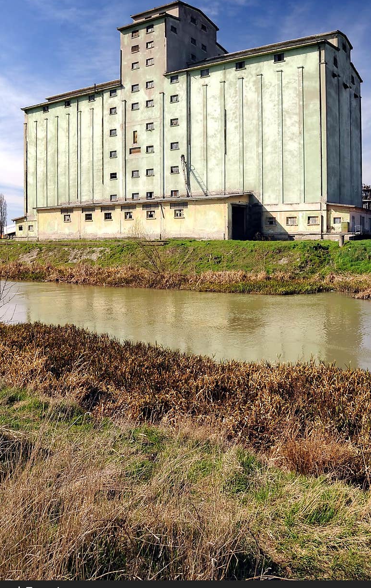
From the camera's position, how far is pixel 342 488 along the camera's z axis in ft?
15.1

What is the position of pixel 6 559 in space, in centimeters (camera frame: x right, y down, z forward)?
(-116, 173, 305)

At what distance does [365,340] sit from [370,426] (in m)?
7.49

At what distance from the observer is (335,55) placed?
1478 inches

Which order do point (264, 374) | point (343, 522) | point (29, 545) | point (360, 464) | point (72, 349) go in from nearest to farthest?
point (29, 545) < point (343, 522) < point (360, 464) < point (264, 374) < point (72, 349)

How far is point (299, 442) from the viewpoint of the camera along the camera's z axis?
5.60 m

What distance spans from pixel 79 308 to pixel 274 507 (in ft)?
54.2

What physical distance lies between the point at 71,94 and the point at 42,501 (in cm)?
5534

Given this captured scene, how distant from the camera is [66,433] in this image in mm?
5582

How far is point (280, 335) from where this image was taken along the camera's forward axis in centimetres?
1355

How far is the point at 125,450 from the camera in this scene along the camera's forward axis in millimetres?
5165

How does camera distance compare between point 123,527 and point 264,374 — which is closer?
point 123,527

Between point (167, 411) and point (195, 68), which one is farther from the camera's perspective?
point (195, 68)

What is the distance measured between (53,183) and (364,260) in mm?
38772

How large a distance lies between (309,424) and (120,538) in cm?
340

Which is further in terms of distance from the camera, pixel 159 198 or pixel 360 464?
pixel 159 198

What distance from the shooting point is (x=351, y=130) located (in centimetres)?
4173

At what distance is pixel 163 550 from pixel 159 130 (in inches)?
1758

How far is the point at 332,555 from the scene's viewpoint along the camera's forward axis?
12.0 ft

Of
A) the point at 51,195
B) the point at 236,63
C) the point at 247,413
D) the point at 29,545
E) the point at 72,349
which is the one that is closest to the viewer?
the point at 29,545

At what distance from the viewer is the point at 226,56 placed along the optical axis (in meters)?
42.1

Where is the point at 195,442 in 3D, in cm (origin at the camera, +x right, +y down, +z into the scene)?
(12, 183, 569)

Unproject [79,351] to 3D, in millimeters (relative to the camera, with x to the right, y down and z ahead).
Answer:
(-2274, 1221, 9855)
